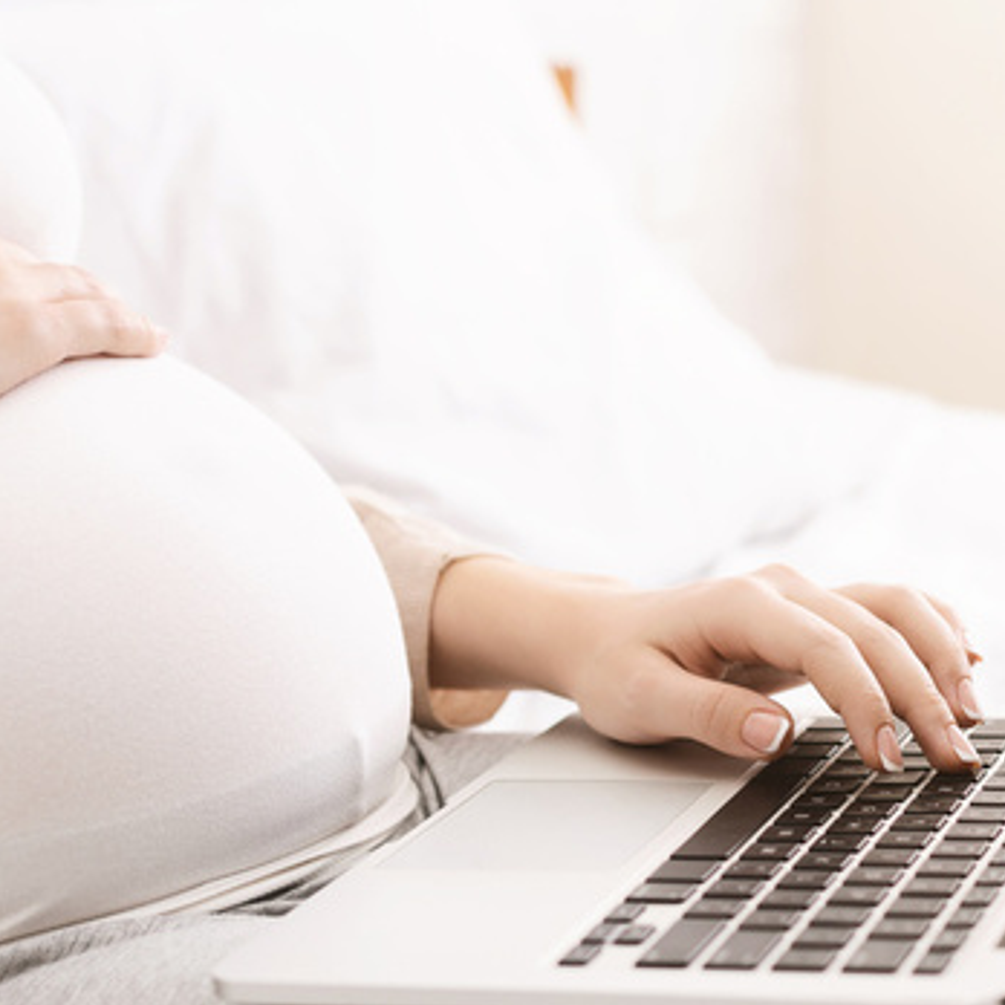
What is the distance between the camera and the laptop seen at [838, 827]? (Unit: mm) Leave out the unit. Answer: 986
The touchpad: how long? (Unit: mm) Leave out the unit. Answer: 103
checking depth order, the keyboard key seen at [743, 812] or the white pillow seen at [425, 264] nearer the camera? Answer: keyboard key
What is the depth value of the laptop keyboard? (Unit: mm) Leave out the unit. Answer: 947
